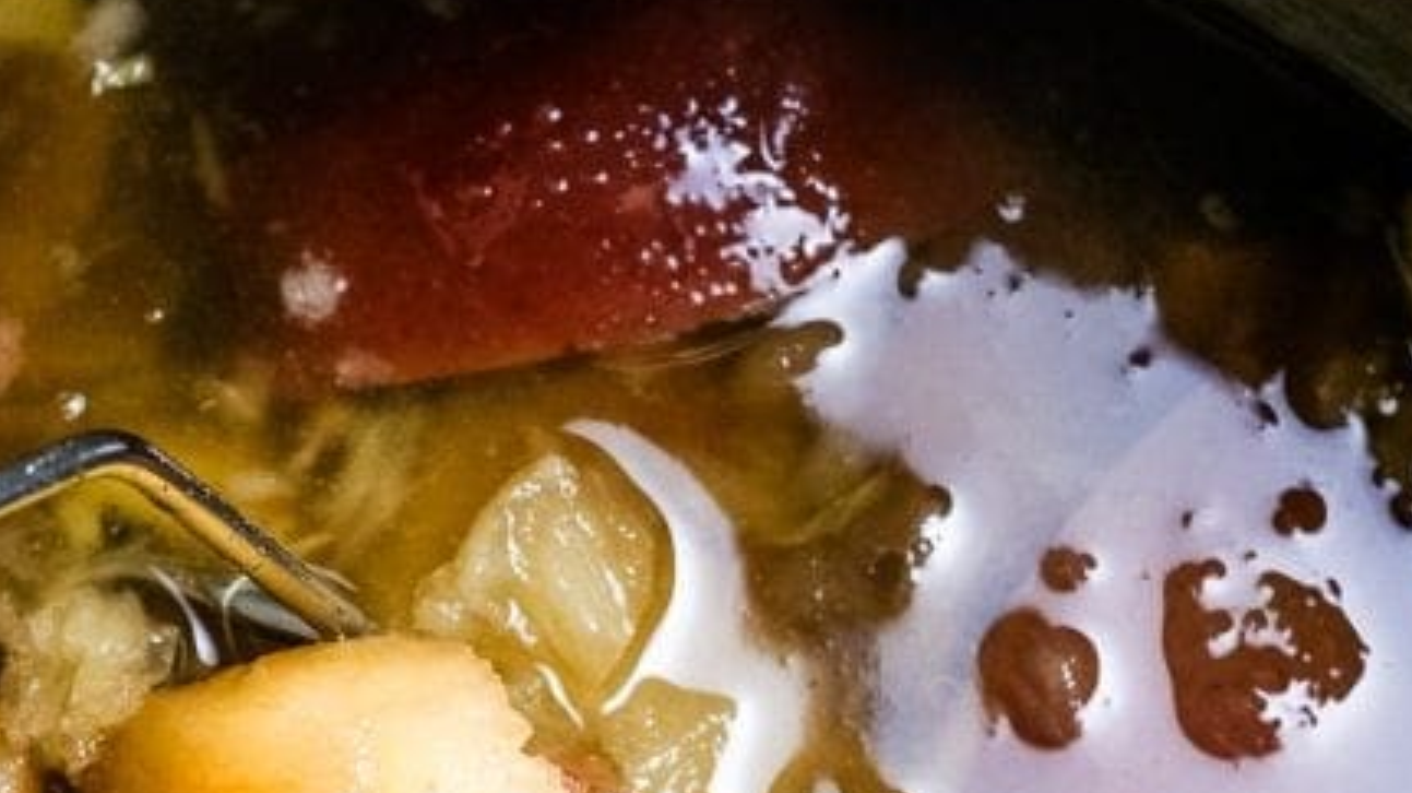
At what distance from the camera does the red fruit piece at (604, 175) appear (mm)?
Somewhere near 348 mm.
What depth would a depth sensor at the camera report for the spot at (1095, 584) (mm)?
356 mm, roughly.
Camera distance of the spot at (1030, 548) (mm)?
Estimated at 357 mm.
distance camera the spot at (286, 385)
(Unit: mm)
It's roughly 360 mm from the lens.
I'd like the distance from the camera to the spot at (1036, 50). (Unit: mm)
Roughly 364 mm.
